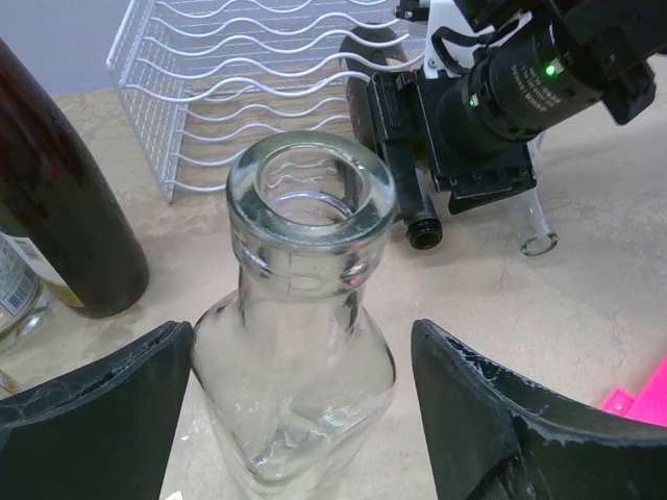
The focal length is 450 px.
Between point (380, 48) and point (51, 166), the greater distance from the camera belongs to point (380, 48).
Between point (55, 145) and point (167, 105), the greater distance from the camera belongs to point (167, 105).
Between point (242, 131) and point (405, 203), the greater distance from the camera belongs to point (242, 131).
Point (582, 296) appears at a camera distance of 365 millimeters.
